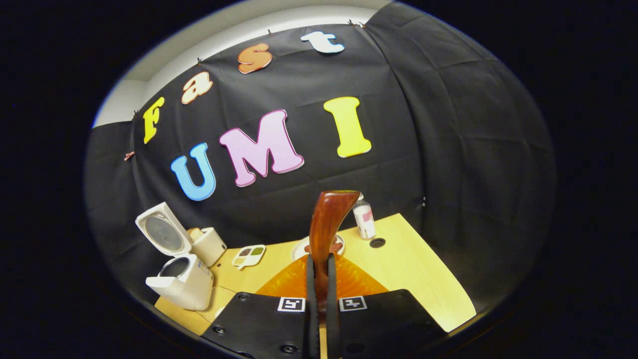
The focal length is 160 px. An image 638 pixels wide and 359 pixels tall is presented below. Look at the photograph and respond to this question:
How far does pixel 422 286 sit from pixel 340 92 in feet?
2.874

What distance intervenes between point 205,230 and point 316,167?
2.345ft

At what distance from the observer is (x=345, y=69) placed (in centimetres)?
63.0

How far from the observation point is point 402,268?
31.7 cm

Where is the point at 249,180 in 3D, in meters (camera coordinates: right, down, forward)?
(-0.330, -0.016, 0.711)

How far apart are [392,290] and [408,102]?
3.009 ft

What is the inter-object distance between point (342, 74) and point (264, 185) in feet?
2.449

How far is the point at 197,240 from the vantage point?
0.555 meters

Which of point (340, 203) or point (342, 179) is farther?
point (342, 179)

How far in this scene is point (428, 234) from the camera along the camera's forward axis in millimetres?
718

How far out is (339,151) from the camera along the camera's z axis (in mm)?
691

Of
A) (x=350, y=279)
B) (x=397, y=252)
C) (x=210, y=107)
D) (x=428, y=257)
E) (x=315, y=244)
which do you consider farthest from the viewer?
(x=210, y=107)

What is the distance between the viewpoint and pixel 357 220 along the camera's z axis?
0.499 meters

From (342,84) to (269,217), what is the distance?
0.835 m

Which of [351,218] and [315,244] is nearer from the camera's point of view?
[315,244]

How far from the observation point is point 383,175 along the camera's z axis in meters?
0.716

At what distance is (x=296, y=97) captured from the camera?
25.35 inches

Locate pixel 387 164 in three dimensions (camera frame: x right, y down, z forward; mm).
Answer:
(324, -102, 708)

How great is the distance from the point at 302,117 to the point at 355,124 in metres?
0.241

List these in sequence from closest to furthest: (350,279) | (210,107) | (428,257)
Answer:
(350,279), (428,257), (210,107)

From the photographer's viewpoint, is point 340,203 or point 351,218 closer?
point 340,203

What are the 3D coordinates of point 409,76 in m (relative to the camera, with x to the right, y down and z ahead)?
(0.490, -0.658, 0.572)

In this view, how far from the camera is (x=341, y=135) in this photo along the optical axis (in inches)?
26.72
